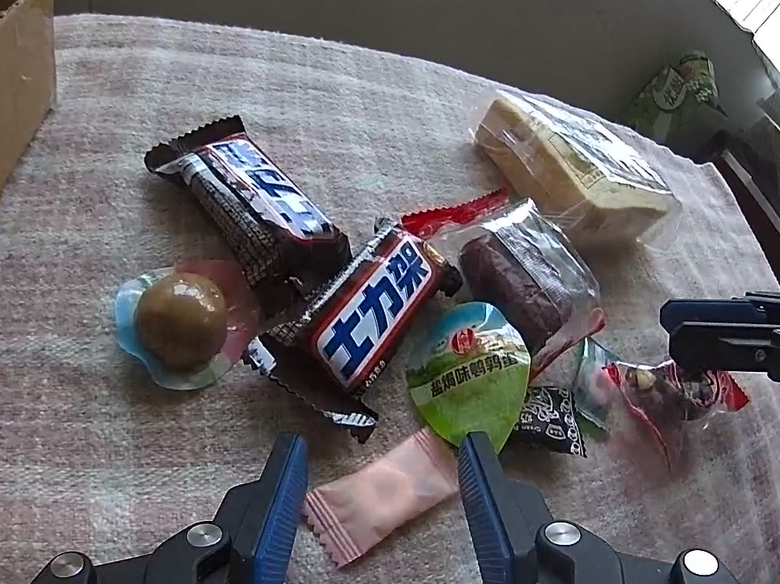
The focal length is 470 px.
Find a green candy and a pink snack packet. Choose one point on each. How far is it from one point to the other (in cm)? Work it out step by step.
Green candy: at (467, 369), depth ≈ 14.3 cm
Pink snack packet: at (355, 511), depth ≈ 12.3 cm
Difference across the image ≈ 5.0 cm
Depth difference = 14.3 - 12.3 = 2.0 cm
Total distance = √(difference across the image² + depth difference²) = √(5.0² + 2.0²) = 5.4 cm
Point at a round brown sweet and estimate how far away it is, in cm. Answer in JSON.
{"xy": [181, 313], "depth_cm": 11.9}
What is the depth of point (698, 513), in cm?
17.4
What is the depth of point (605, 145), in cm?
23.7
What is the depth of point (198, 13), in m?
0.509
